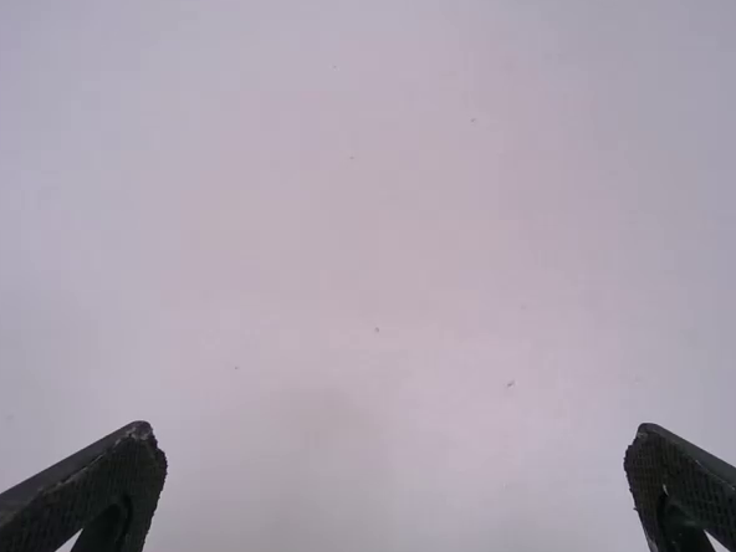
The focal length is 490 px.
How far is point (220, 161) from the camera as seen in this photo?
24.8 centimetres

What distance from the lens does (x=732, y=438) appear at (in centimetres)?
15.8

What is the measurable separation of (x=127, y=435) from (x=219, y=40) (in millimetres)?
275

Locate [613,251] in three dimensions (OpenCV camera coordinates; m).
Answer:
(0.102, -0.010, 0.196)

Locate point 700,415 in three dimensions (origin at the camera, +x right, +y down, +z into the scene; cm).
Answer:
(11.6, 4.9, 16.2)

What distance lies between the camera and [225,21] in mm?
305

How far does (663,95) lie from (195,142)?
0.239 metres

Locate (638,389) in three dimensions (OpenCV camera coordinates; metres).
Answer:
(0.097, 0.041, 0.169)

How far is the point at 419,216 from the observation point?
216 millimetres

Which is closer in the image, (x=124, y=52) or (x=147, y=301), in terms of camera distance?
(x=147, y=301)

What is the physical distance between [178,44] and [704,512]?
0.334 meters

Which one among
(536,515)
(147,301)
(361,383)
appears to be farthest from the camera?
(147,301)

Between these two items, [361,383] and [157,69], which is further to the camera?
[157,69]

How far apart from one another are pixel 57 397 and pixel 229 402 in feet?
0.234

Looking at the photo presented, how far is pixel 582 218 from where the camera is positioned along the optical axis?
0.675ft

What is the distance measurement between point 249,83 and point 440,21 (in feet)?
0.382

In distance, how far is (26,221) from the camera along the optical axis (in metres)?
0.245

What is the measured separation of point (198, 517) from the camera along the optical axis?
0.552 ft

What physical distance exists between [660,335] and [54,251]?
26.6 centimetres

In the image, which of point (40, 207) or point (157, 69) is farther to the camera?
point (157, 69)

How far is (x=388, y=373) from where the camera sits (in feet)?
0.604

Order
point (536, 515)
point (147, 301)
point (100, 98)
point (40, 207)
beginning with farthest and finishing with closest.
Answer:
point (100, 98), point (40, 207), point (147, 301), point (536, 515)

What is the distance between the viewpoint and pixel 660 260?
19.2 centimetres
